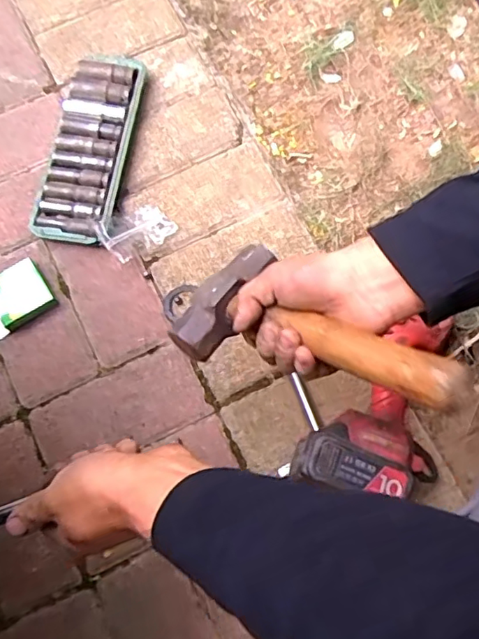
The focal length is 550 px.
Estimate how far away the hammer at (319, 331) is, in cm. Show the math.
Edge pixels: (218, 272), (448, 409)
Physical span across the line of sight ≈ 20.3 cm
Span in pixels = √((448 − 218)² + (409 − 272)²) = 268 px
Depth = focal length × physical span / span in pixels = 550 × 20.3 / 268 = 41.7 cm
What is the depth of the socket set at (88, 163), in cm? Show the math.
Edge pixels: (115, 57), (65, 243)
Physical span across the line of sight ≈ 25.0 cm
Span in pixels = √((115 − 65)² + (243 − 57)²) = 193 px
Depth = focal length × physical span / span in pixels = 550 × 25.0 / 193 = 71.2 cm
